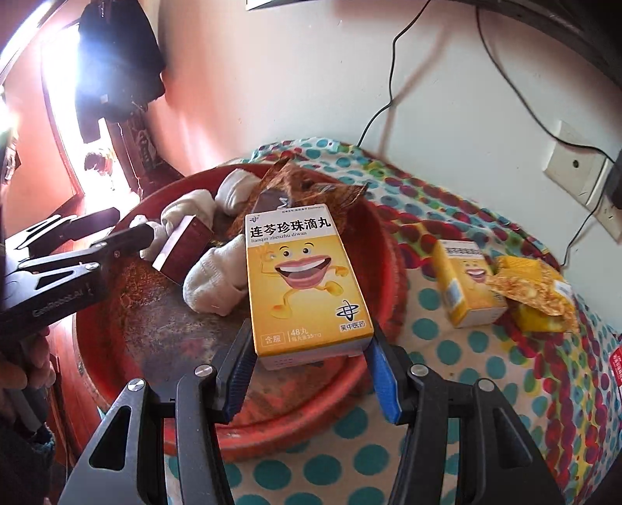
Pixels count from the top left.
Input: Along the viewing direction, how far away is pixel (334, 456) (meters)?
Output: 0.123 m
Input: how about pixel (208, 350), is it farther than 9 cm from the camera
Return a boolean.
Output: True
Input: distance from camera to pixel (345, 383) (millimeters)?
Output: 139 mm
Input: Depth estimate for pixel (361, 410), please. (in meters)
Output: 0.144 m
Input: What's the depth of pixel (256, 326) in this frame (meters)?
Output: 0.098 m
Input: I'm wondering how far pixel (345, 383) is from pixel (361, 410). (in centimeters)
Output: 3.1 cm
